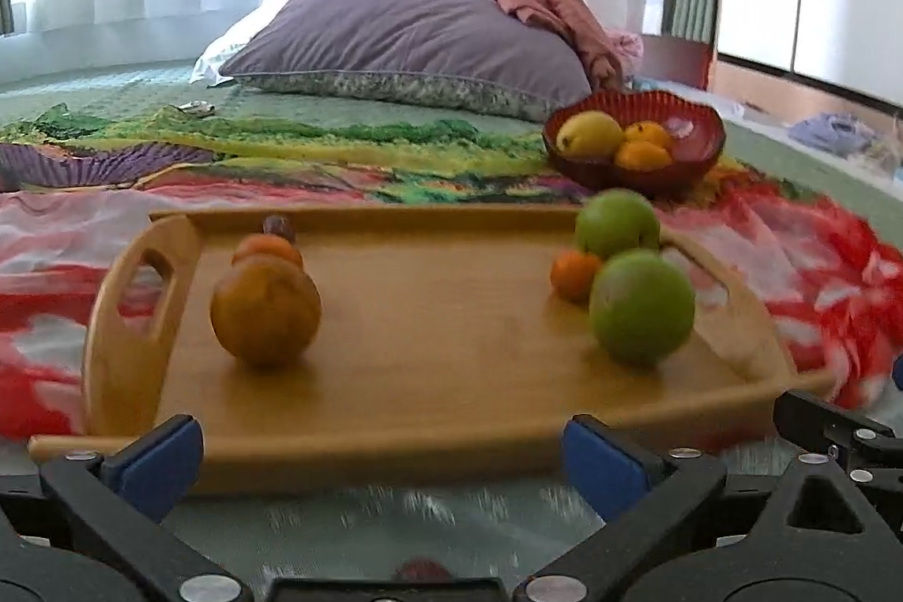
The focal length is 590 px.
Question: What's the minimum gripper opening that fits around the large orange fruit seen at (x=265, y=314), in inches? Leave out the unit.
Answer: 2.0

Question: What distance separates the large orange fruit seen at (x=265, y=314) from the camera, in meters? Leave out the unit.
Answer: 0.257

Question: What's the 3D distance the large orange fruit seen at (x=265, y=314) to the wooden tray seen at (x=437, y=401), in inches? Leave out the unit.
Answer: 3.4

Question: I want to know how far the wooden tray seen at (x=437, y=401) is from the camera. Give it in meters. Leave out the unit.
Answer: 0.265

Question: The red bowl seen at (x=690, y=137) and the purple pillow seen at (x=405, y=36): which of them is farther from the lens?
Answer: purple pillow

